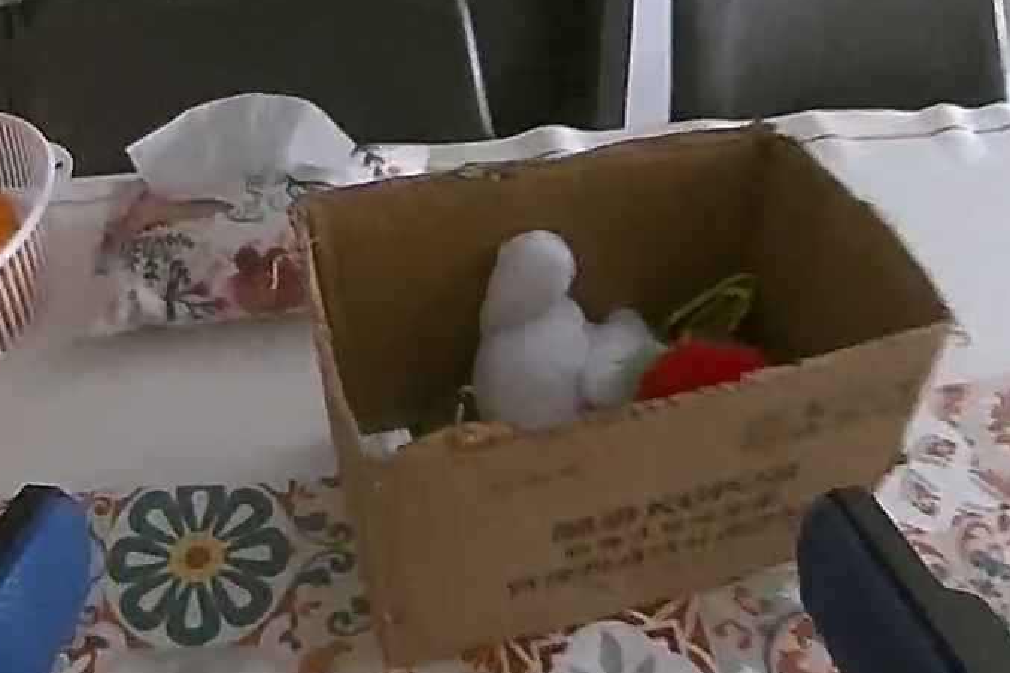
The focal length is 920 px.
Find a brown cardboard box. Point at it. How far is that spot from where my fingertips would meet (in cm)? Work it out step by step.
Where the fingertips would meet: pixel (441, 481), depth ~ 13.1 cm
Brown cardboard box: pixel (491, 536), depth ~ 31.6 cm
Forward = object depth - fingertip depth = 31.6 - 13.1 = 18.5 cm
Right of the fingertips ~ 1.7 cm
Down from the fingertips ~ 7.0 cm
Distance = sqrt(forward**2 + right**2 + down**2) = sqrt(18.5**2 + 1.7**2 + 7.0**2) = 19.9 cm
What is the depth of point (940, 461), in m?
0.44
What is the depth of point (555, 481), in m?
0.30
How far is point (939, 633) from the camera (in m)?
0.08
